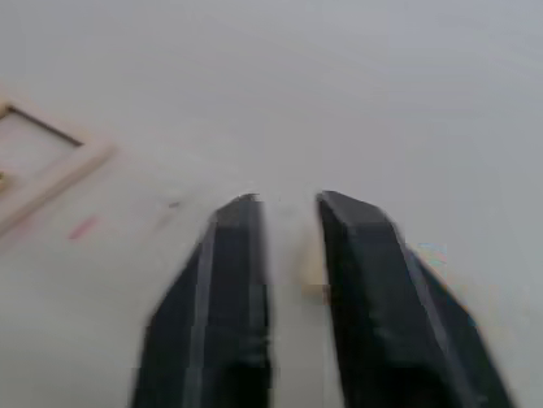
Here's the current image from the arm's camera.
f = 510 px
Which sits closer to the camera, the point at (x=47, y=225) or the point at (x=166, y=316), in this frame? Pretty sure it's the point at (x=166, y=316).
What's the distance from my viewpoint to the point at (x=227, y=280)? Depth: 7.0 cm.
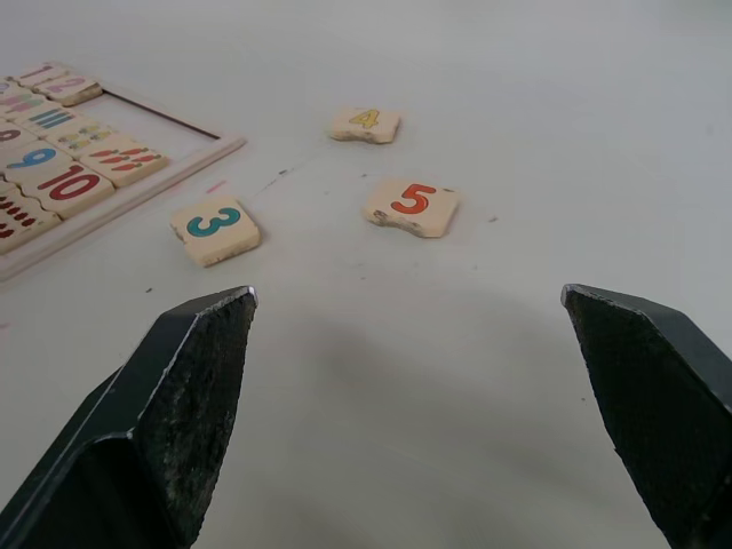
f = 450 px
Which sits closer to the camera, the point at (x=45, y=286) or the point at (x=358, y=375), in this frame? Pretty sure it's the point at (x=358, y=375).
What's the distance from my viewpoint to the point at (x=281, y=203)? Depth: 19.3 cm.
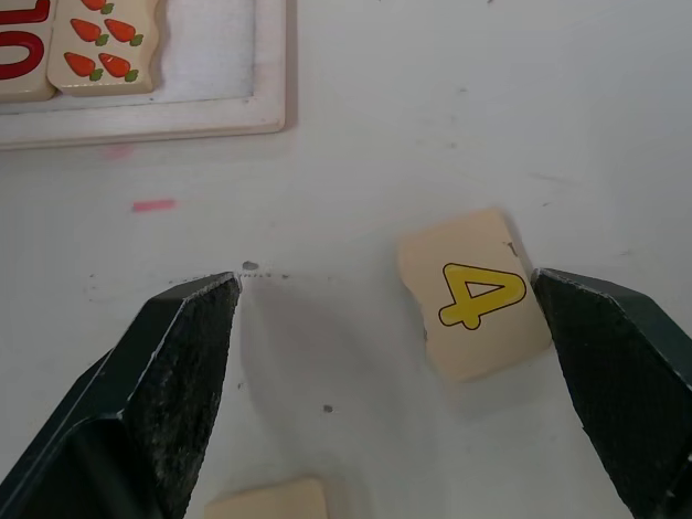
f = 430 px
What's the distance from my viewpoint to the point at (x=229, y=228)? Depth: 11.0 cm.
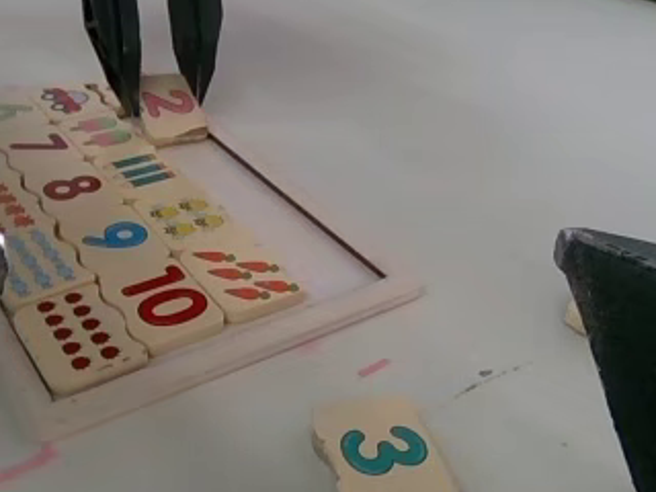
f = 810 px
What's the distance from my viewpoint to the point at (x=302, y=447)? Depth: 20.4 cm.
